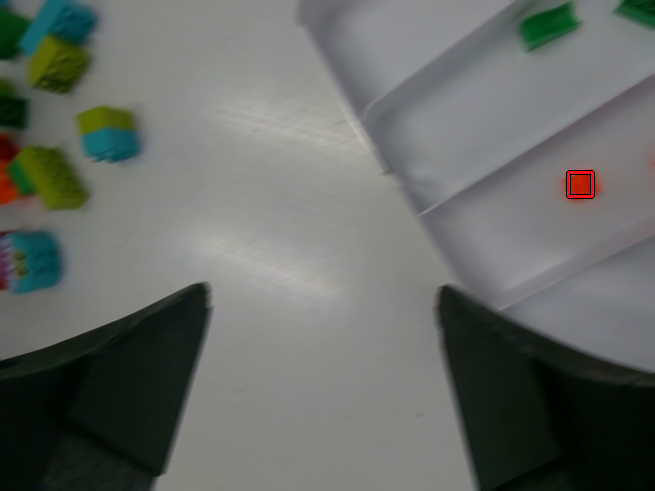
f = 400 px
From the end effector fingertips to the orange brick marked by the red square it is 207 millimetres.
